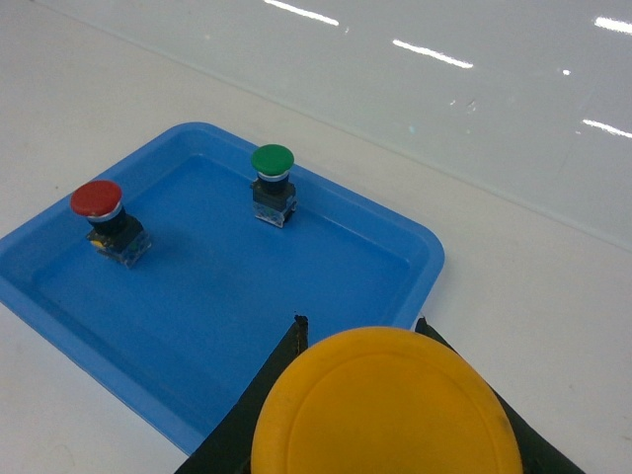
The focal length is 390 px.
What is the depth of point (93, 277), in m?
0.349
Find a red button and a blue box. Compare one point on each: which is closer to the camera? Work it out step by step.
Red button: at (102, 210), depth ≈ 30.6 cm
Blue box: at (415, 258), depth ≈ 37.4 cm
Compare the depths: 30.6 < 37.4
Closer: red button
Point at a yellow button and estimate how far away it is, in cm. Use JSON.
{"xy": [386, 405], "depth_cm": 6.4}
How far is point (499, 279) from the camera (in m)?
0.382
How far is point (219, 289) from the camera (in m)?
0.350
